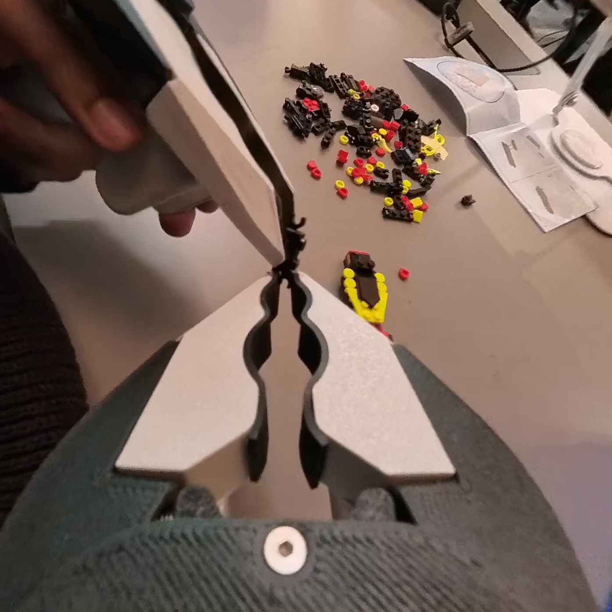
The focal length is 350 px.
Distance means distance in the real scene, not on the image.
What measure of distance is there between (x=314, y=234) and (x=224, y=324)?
0.18 m

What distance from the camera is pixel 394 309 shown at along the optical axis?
0.27 m

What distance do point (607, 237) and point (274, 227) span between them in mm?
449

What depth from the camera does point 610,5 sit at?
0.34 metres

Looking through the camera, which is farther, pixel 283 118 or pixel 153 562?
pixel 283 118

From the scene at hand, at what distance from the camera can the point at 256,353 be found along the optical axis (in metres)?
0.10

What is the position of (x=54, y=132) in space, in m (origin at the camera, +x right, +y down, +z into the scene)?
(-0.101, -0.069, 0.136)

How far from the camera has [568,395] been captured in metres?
0.29

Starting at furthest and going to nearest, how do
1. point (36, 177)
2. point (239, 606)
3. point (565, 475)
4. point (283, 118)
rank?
point (283, 118), point (565, 475), point (36, 177), point (239, 606)

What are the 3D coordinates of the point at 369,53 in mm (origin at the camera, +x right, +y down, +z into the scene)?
(71, -291, 412)

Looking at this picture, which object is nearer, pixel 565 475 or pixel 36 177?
pixel 36 177

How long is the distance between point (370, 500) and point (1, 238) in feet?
0.66

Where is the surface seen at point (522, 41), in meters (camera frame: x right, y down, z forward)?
(0.342, -0.420, 0.581)

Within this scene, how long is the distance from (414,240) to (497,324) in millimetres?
96

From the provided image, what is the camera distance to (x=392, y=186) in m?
0.31

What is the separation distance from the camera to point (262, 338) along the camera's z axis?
0.10m

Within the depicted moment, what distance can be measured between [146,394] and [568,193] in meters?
0.49

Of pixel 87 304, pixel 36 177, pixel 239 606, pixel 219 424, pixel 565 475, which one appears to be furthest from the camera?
pixel 565 475

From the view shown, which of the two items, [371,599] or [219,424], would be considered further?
[219,424]

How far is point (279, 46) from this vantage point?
1.180ft

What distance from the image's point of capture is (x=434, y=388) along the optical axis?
0.08 metres

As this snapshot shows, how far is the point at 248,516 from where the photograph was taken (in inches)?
6.99

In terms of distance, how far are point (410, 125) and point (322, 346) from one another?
1.127ft
